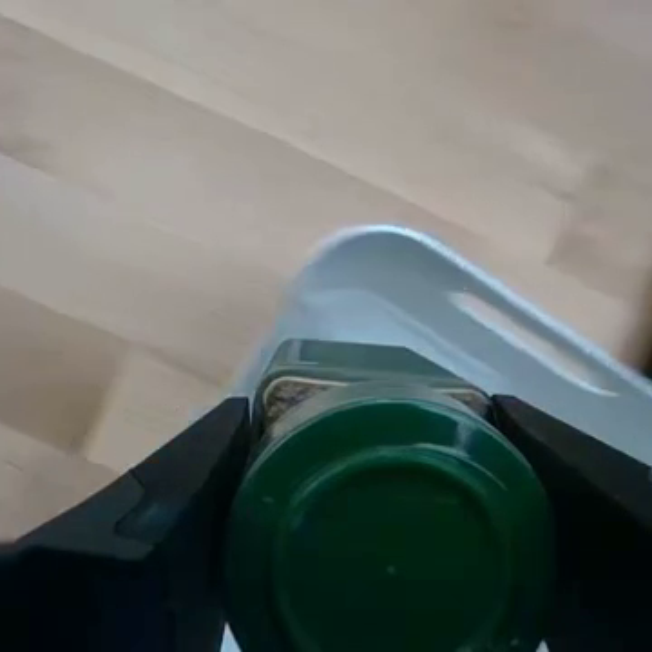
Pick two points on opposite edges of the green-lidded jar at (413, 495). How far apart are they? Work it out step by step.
Physical span: about 4.0 cm
Opposite edges: (234, 495), (546, 495)
Apparent span = 546 - 234 = 312 px
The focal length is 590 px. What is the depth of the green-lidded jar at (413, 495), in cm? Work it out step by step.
Distance from the camera = focal length * physical span / apparent span = 590 * 4.0 / 312 = 7.6 cm
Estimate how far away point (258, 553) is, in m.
0.073
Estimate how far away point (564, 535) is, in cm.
8.0
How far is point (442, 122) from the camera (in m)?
0.232
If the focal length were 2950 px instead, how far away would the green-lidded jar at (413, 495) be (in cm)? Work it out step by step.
Distance from the camera = focal length * physical span / apparent span = 2950 * 4.0 / 312 = 37.8 cm
